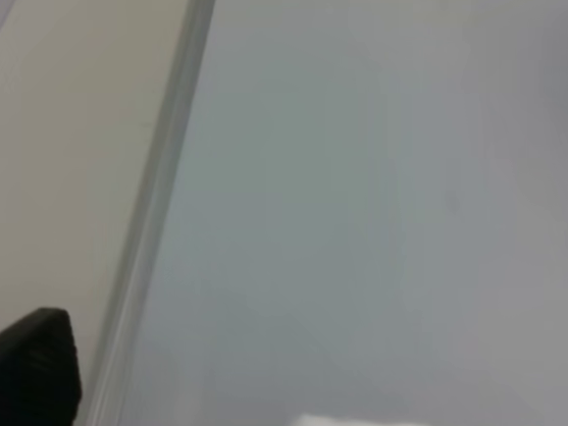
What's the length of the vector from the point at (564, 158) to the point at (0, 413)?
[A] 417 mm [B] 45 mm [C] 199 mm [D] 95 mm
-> [A] 417 mm
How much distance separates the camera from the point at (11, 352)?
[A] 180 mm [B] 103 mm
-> [B] 103 mm
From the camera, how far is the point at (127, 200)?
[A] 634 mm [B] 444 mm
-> [B] 444 mm
